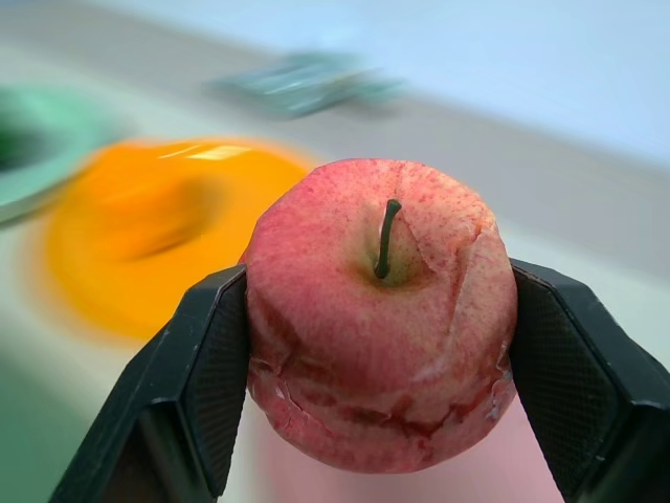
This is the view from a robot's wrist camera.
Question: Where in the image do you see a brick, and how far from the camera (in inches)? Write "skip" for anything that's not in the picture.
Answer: skip

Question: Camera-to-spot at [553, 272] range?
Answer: Along the camera's viewing axis, the spot at [553, 272] is 3.2 inches out.

